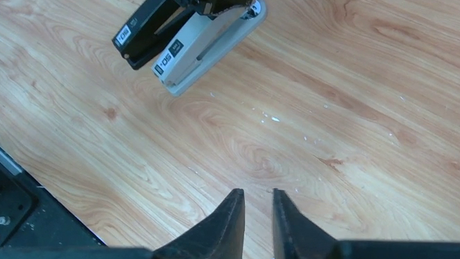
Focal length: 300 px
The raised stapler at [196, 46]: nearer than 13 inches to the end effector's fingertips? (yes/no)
yes
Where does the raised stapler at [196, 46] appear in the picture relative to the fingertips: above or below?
above
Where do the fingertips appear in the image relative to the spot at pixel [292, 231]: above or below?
above
